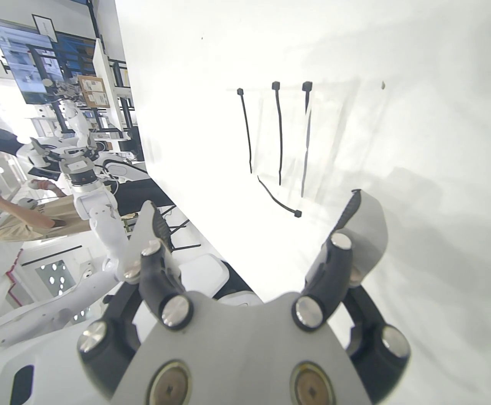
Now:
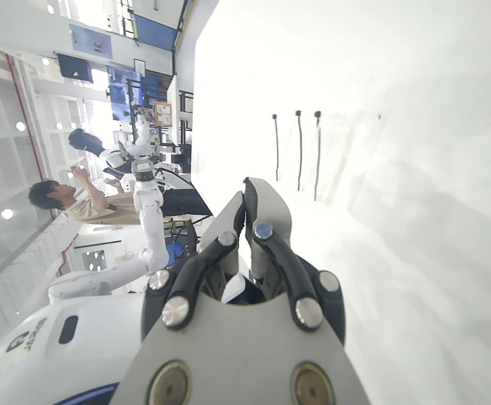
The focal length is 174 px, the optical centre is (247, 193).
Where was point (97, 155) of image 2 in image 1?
[13, 154]
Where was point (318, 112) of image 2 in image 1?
[308, 84]
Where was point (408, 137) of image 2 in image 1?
[424, 113]
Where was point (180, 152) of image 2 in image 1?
[129, 137]
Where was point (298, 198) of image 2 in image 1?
[280, 195]
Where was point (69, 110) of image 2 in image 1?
out of view
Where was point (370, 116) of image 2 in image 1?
[370, 84]
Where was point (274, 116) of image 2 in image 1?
[239, 91]
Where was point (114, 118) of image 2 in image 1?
[27, 101]
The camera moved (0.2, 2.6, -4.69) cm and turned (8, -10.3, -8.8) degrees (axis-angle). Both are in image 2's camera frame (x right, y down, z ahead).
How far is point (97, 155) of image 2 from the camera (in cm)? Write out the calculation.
Same point in image 1: (13, 154)
Lens distortion: too large to triangulate
Depth: about 163.7 cm
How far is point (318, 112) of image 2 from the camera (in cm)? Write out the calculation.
Same point in image 1: (308, 84)
Lens distortion: small
With the camera's turn undone = (308, 84) rotated by (-8, 10.3, 8.8) degrees = (355, 120)
Parallax in x = 355 - 318 = 37 px
Pixels from centre = 355 - 247 = 108 px
Depth = (focal length * move right - pixels from centre * move ahead) / parallax = (174 * 0.2 - 108 * (-4.69)) / 37 = (34.8 - (-506.52)) / 37 = 541.32 / 37 = 14.6 cm
